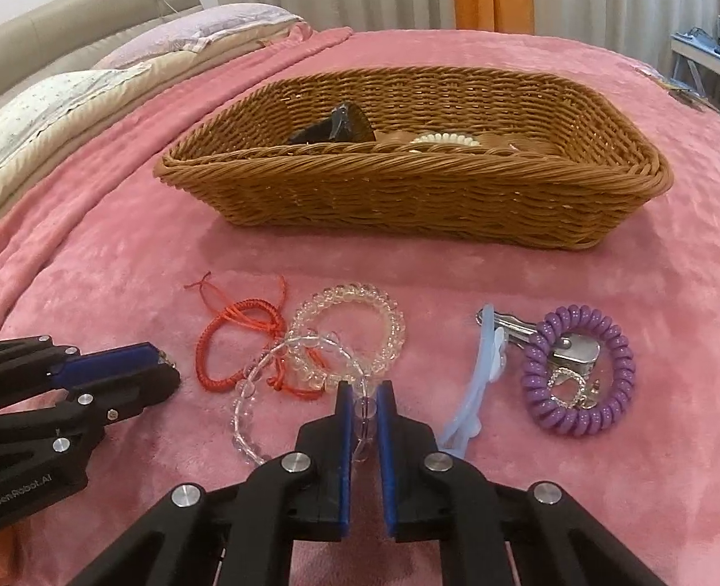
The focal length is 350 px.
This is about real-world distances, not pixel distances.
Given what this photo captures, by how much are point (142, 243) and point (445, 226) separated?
0.22m

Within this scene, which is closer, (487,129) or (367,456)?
(367,456)

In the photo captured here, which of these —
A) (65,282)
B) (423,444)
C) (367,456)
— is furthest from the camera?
(65,282)

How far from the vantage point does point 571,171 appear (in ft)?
0.37

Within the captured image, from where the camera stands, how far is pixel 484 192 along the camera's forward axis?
0.14m

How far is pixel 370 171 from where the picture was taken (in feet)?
0.45

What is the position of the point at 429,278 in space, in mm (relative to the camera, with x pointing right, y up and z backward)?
(33, 7, -166)

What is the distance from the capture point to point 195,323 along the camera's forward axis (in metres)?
0.17

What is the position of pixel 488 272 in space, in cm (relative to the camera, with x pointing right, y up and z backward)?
(6.2, 1.0, -16.3)

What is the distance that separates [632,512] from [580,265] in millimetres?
122

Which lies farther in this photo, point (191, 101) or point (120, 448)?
point (191, 101)

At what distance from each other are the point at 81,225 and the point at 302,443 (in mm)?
380

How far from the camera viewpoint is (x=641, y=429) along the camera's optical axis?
0.10m

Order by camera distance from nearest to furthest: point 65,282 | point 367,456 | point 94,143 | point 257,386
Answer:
1. point 367,456
2. point 257,386
3. point 65,282
4. point 94,143

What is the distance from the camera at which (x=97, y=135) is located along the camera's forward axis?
480 mm

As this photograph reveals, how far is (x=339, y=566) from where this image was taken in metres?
0.09

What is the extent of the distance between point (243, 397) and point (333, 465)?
69 millimetres

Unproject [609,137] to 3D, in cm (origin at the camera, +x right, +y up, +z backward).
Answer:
(15.1, 9.7, -16.1)

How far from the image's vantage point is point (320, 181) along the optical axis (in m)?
0.16

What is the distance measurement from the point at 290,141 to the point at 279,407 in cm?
17.4

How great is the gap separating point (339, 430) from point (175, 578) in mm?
61

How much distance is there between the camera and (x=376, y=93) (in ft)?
0.89

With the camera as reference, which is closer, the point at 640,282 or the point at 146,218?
the point at 640,282
